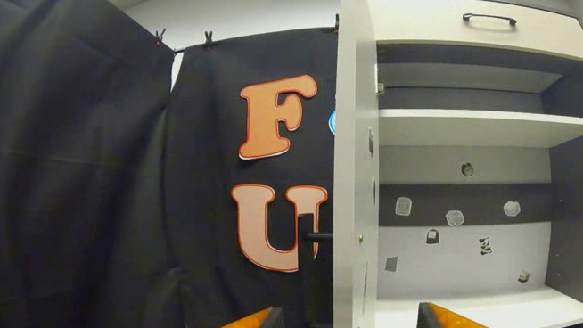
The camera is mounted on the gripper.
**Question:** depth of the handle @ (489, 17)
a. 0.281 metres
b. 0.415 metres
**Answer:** b.

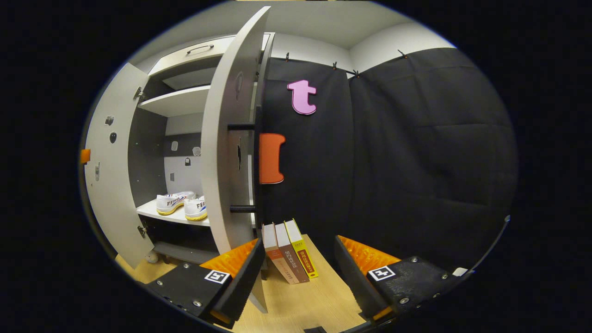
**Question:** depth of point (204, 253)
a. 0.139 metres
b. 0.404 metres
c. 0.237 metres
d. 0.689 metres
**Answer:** b.

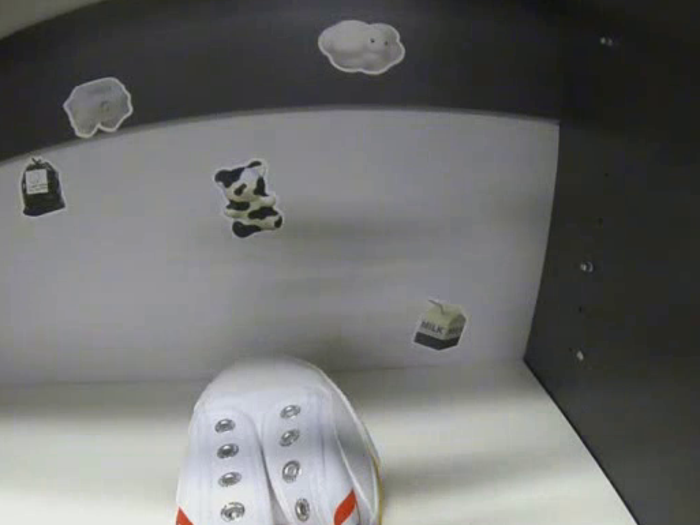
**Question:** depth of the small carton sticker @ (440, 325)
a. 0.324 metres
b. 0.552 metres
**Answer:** a.

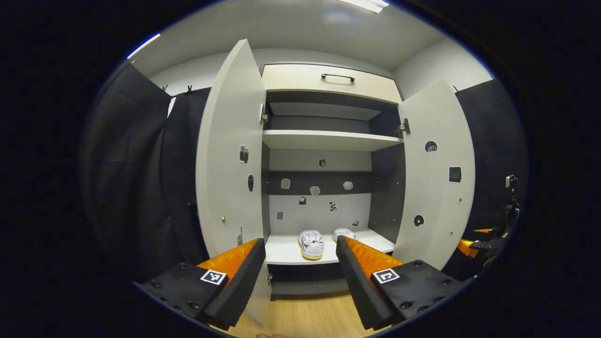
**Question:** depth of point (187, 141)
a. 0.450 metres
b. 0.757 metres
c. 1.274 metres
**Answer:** b.

